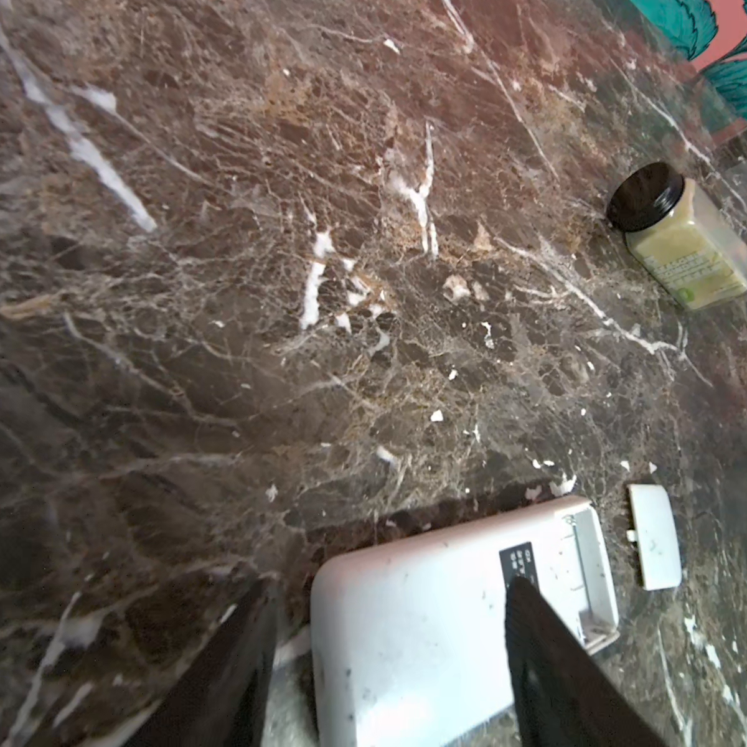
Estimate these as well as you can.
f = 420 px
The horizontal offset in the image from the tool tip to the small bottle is 208 millimetres to the right.
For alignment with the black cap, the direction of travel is right.
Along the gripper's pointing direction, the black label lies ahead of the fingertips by 43 millimetres.
